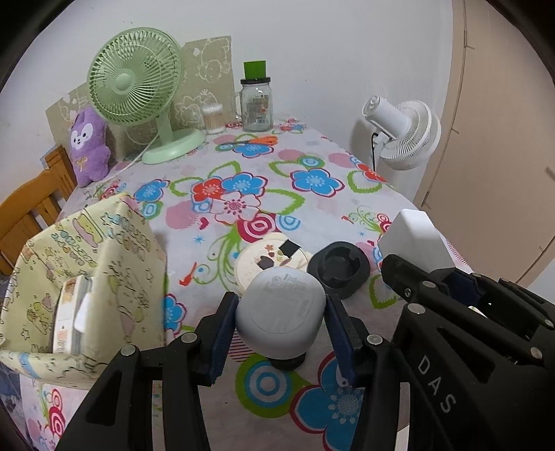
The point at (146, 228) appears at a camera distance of 178 mm.
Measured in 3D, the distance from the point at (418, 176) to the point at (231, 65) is 1164 mm.
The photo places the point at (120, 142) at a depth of 443 mm.
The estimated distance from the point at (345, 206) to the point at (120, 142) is 629 mm.
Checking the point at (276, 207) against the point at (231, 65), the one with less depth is the point at (276, 207).
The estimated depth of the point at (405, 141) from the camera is 554 mm.
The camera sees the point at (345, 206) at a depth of 277 mm.
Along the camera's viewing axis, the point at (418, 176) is 1052 mm out.
